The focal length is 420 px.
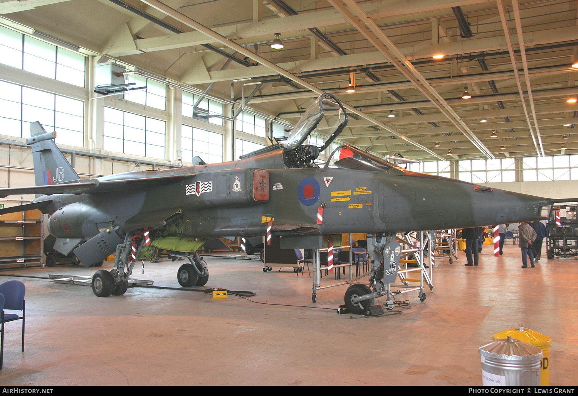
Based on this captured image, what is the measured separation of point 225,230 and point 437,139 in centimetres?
2529

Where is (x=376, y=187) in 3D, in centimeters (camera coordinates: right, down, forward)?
(140, -16, 668)

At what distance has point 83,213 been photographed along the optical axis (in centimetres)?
978

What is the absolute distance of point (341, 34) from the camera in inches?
622

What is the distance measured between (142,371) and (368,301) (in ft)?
12.6

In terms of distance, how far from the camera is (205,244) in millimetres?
10086

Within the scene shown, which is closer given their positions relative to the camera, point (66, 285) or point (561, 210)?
point (66, 285)

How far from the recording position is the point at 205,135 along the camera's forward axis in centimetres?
2311

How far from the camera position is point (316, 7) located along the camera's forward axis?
13.4 m

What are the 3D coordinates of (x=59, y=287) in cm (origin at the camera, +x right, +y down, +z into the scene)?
(-565, 220, 1023)

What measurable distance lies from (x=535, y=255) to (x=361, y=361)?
48.5ft

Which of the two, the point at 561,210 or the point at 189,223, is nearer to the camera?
the point at 189,223

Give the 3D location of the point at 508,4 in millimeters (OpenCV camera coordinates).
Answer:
(6613, -5845, 12578)

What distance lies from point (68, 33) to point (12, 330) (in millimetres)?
13484

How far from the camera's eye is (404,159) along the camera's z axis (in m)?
10.4

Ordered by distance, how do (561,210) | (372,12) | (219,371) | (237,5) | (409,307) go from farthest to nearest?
(561,210) > (237,5) > (372,12) > (409,307) > (219,371)

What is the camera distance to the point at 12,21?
13.6 meters

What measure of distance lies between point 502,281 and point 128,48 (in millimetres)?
14838

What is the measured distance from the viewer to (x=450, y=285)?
33.9ft

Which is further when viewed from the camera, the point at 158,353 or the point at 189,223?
the point at 189,223

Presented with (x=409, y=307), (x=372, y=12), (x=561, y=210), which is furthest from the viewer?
(x=561, y=210)

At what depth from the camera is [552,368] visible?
4117 millimetres

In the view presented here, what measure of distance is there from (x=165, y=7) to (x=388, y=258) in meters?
7.90
